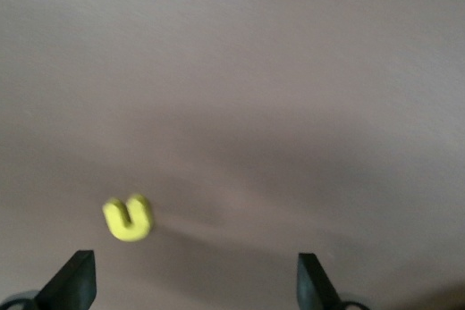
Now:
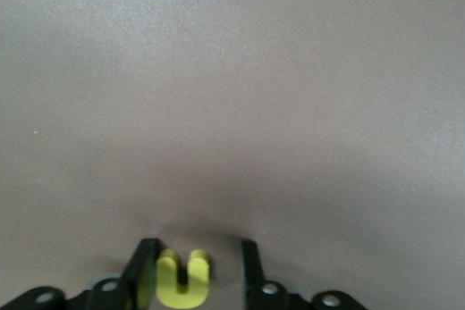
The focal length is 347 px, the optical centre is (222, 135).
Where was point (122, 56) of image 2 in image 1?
[92, 52]
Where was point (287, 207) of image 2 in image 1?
[228, 164]
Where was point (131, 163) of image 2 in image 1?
[106, 135]
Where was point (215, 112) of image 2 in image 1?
[168, 92]
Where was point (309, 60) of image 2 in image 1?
[239, 48]
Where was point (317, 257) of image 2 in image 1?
[254, 202]
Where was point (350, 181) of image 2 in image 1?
[276, 143]
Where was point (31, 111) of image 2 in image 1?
[26, 98]
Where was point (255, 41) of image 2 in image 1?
[195, 35]
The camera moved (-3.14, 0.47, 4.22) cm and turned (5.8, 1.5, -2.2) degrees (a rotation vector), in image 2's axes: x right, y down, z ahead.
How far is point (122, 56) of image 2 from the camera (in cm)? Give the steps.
Match in image 1: (92, 52)
Lens distortion: small
With the camera's turn undone = (92, 52) rotated by (-5.8, -1.5, 2.2) degrees = (87, 83)
Shift in x = 87 - 122 = -35 px
Pixels from centre = 87 - 222 = -135 px
Depth = (focal length * move right - pixels from centre * move ahead) / shift = (347 * (-3.14) - (-135) * 4.22) / (-35) = (-1089.58 - (-569.7)) / (-35) = -519.88 / (-35) = 14.9 cm
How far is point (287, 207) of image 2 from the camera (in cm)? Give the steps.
Match in image 1: (228, 164)
Lens distortion: small
With the camera's turn undone = (228, 164) rotated by (-5.8, -1.5, 2.2) degrees = (217, 200)
Shift in x = 217 - 287 = -70 px
Pixels from centre = 217 - 222 = -5 px
Depth = (focal length * move right - pixels from centre * move ahead) / shift = (347 * (-3.14) - (-5) * 4.22) / (-70) = (-1089.58 - (-21.1)) / (-70) = -1068.48 / (-70) = 15.3 cm
